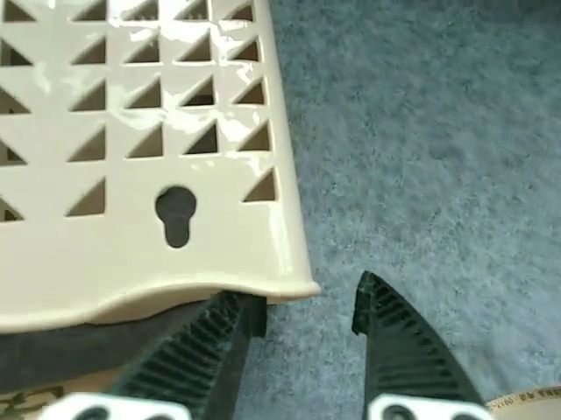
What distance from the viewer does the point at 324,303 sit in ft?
0.59

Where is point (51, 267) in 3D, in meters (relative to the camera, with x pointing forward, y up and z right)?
(0.108, -0.015, -0.065)

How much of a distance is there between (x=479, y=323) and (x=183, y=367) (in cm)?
15.0

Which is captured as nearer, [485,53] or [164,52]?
[164,52]

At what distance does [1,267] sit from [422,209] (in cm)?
17.1

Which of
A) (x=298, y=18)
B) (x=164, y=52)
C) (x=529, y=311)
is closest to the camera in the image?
(x=164, y=52)

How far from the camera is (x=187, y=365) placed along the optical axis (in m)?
0.09

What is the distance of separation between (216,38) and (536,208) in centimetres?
17.7

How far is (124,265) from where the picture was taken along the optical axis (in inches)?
4.34

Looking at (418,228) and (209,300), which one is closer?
(209,300)

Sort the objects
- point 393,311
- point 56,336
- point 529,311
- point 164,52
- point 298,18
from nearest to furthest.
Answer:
1. point 393,311
2. point 164,52
3. point 56,336
4. point 529,311
5. point 298,18

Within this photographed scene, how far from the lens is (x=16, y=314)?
103 mm

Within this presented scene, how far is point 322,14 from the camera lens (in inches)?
8.66

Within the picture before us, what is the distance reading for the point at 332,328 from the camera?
0.18 meters

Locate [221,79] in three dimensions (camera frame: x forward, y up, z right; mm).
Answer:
(134, 45, -23)

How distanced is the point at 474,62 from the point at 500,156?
0.06m

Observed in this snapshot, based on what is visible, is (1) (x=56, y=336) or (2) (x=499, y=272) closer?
(1) (x=56, y=336)

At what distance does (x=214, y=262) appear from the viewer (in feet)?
0.38

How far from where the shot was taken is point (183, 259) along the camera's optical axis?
11.3 centimetres

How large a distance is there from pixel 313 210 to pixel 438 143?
3.05 inches

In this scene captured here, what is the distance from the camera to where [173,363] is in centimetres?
8.7

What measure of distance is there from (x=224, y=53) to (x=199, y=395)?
10.8cm

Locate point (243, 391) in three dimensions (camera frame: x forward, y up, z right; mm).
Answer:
(165, -76, -20)
